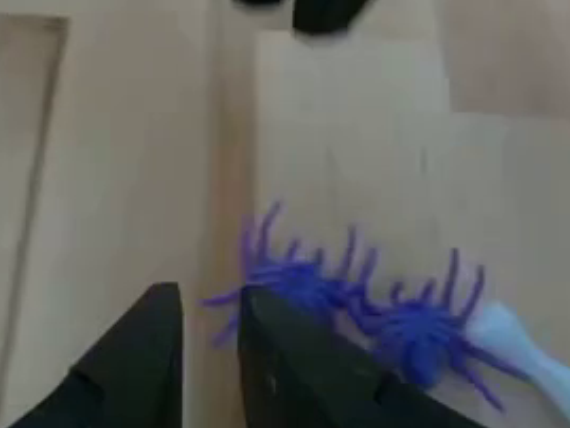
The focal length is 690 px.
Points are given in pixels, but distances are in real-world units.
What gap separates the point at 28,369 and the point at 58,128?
5.2 centimetres

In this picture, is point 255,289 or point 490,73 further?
point 490,73

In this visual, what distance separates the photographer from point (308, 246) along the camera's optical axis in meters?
0.14

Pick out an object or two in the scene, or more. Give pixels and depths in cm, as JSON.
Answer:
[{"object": "white bone", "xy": [537, 369], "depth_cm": 13.0}]

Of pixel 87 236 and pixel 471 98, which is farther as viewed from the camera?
pixel 471 98

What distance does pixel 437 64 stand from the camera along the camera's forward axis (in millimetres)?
165

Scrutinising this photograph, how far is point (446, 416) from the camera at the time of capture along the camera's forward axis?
0.07m

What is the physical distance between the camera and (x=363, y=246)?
0.14m

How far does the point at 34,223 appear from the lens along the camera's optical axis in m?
0.13

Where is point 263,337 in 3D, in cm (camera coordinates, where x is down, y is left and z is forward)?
(1.6, 0.3, 8.9)

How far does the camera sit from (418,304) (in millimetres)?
133

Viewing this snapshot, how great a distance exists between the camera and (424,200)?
14.6cm

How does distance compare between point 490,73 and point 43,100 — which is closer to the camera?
point 43,100

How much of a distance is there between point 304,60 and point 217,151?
3.3 cm

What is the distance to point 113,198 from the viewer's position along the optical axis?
0.13m

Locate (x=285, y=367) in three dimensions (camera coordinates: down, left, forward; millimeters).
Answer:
(18, 0, 82)

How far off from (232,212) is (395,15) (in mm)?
69

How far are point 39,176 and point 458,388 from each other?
8.7 cm
